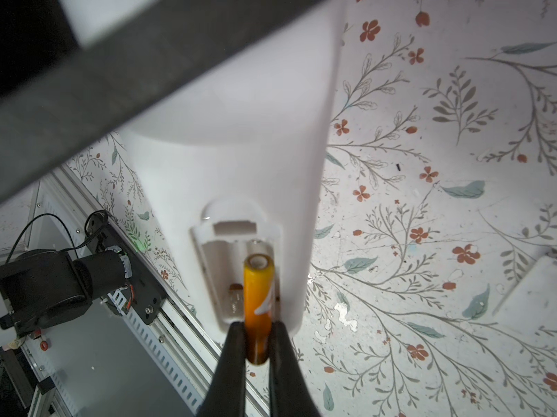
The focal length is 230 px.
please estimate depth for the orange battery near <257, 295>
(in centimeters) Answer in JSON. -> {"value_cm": 7.5}
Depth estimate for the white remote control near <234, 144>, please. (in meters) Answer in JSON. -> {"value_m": 0.048}
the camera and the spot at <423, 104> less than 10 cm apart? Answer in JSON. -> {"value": false}
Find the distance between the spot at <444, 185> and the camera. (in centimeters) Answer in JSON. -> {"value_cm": 20.8}
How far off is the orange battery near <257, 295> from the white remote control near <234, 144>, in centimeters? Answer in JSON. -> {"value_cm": 4.8}
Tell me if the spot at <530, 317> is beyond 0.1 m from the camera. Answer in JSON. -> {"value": true}
